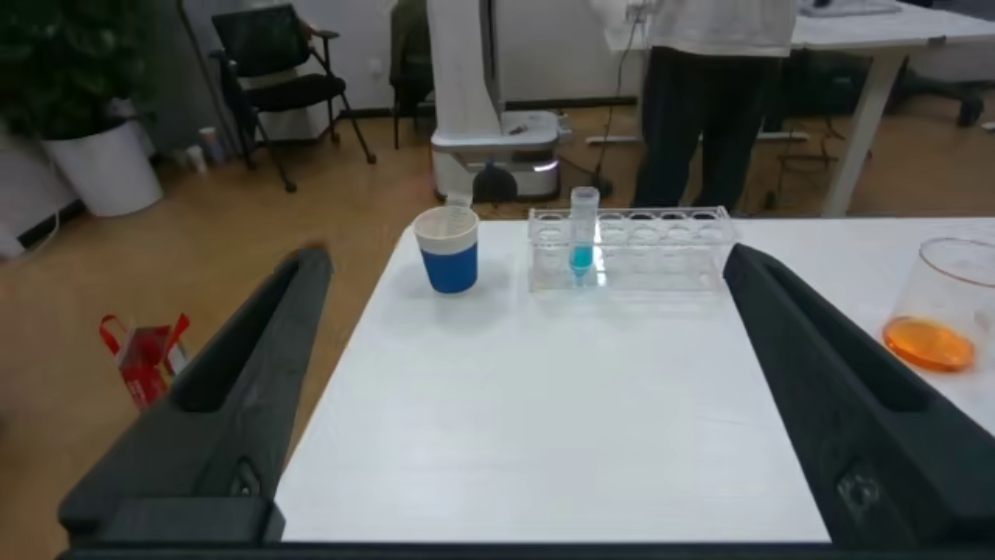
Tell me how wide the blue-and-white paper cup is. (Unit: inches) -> about 2.5 in
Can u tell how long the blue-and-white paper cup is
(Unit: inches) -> about 4.1 in
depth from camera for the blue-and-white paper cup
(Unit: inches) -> about 24.1 in
